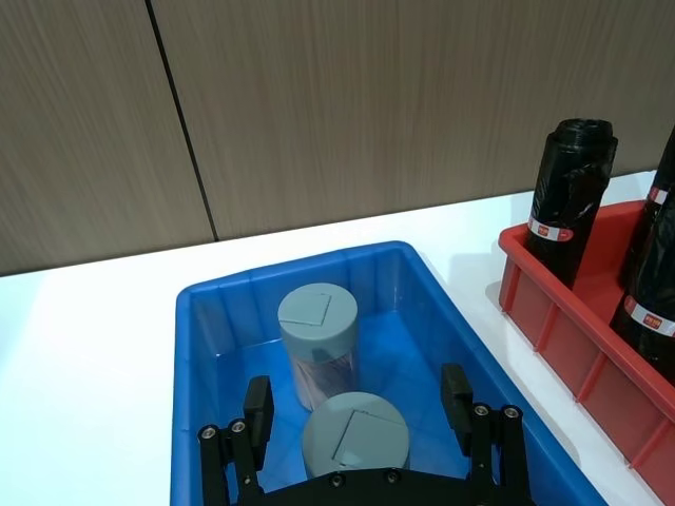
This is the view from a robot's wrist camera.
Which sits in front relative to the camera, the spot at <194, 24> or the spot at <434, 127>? spot at <194, 24>
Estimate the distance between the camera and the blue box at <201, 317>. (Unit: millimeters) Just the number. 304
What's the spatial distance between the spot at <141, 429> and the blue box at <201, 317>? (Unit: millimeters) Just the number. 88
